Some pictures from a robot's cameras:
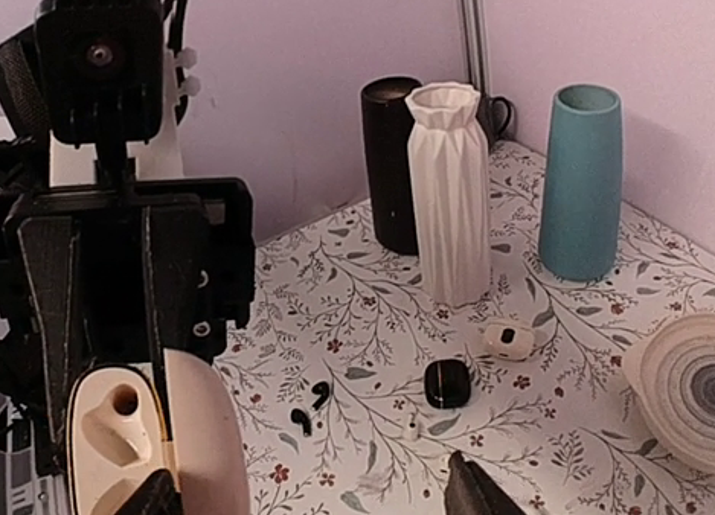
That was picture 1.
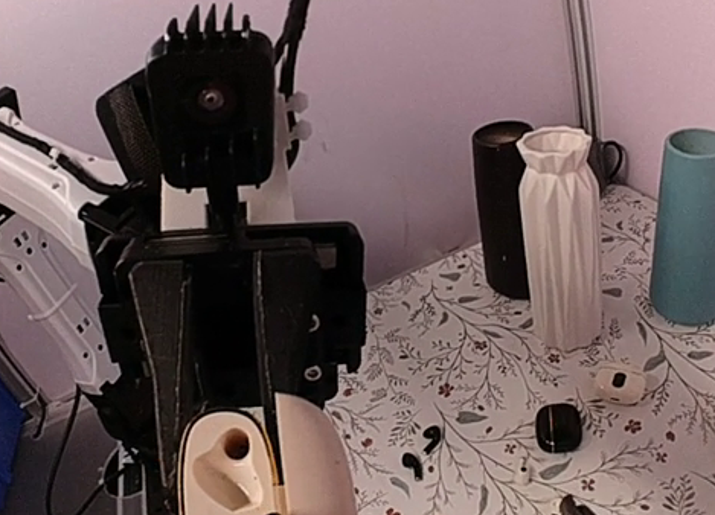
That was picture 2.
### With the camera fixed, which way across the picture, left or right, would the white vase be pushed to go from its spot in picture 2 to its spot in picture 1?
left

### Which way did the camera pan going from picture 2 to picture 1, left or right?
right

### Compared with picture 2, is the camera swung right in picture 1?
yes

